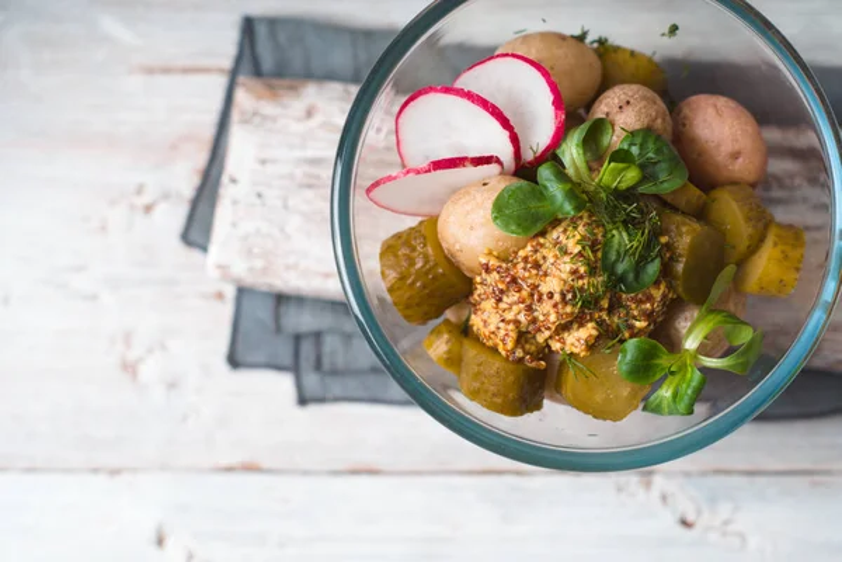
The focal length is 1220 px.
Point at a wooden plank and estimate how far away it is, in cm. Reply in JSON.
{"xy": [292, 187], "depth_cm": 46.3}
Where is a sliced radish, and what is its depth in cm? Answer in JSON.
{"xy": [430, 184], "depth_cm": 38.5}
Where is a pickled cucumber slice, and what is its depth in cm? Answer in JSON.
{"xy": [420, 273], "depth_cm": 38.2}
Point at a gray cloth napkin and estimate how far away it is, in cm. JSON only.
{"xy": [284, 315], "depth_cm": 47.4}
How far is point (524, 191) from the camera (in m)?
0.359
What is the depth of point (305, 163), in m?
0.464
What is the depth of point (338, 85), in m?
0.468
